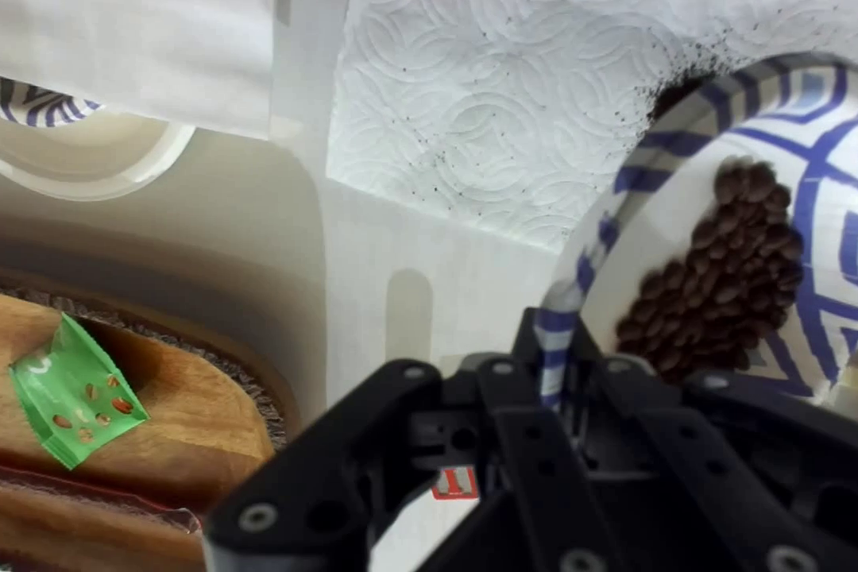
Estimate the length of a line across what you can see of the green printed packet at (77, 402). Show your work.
True size ≈ 7.8 cm
Endpoints: (41, 348), (104, 443)
Apparent size = sqrt((104 - 41)^2 + (443 - 348)^2) = 114 px
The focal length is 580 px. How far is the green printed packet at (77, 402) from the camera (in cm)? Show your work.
Distance from the camera = focal length * true size / apparent size = 580 * 7.8 / 114 = 39.7 cm
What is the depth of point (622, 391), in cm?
11.8
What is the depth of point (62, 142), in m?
0.359
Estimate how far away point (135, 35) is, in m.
0.290
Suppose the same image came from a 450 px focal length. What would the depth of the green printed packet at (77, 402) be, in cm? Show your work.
Distance from the camera = focal length * true size / apparent size = 450 * 7.8 / 114 = 30.8 cm
